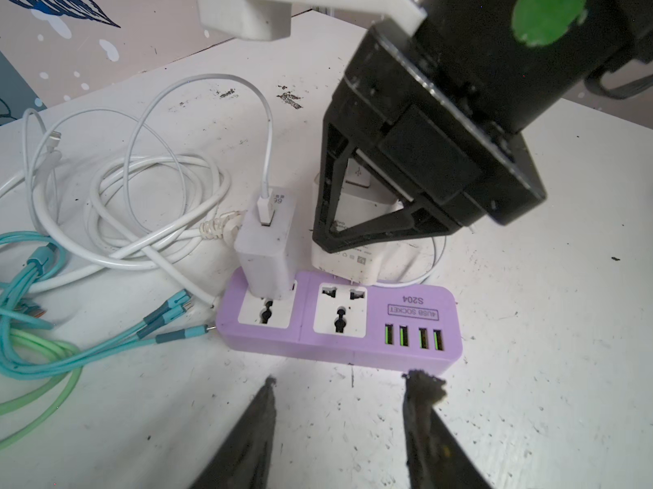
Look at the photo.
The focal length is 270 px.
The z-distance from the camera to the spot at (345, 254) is 164 millimetres.
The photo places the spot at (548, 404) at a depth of 180 millimetres.
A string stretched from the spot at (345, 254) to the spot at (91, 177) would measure 304 millimetres.
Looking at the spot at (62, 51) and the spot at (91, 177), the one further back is the spot at (62, 51).
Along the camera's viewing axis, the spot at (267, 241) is 154 millimetres out.
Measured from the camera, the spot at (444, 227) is 107 millimetres away.
